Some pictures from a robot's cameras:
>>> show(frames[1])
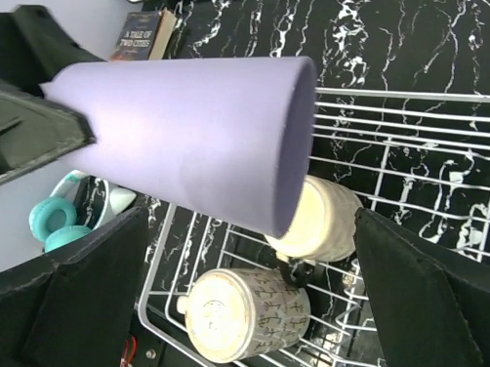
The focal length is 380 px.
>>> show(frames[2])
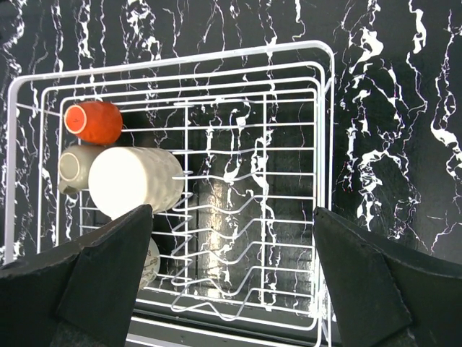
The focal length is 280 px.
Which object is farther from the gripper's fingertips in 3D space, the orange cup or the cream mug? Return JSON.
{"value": "orange cup"}
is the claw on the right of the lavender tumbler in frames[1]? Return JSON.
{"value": true}
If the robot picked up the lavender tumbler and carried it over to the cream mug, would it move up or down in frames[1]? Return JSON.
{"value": "down"}
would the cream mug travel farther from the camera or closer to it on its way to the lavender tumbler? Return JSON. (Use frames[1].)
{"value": "closer"}
